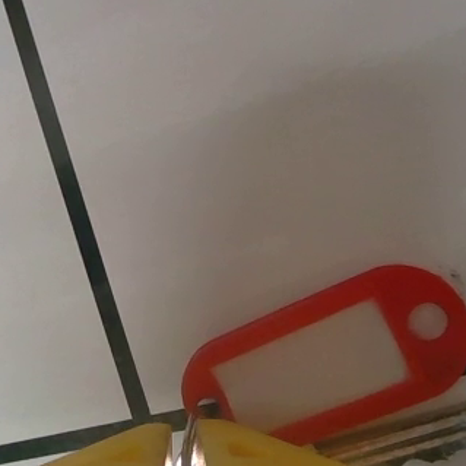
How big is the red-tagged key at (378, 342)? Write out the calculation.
Physical size ≈ 4.4 cm
Opposite edges: (219, 406), (465, 308)
Apparent size = √((465 − 219)² + (406 − 308)²) = 265 px
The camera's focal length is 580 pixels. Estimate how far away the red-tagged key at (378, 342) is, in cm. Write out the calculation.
Distance = focal length × physical size ÷ apparent size = 580 × 4.4 ÷ 265 = 9.6 cm
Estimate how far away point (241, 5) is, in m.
0.097
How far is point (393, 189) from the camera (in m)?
0.093
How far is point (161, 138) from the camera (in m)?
0.103
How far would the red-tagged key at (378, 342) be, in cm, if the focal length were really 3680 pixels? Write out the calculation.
Distance = focal length × physical size ÷ apparent size = 3680 × 4.4 ÷ 265 = 61.1 cm
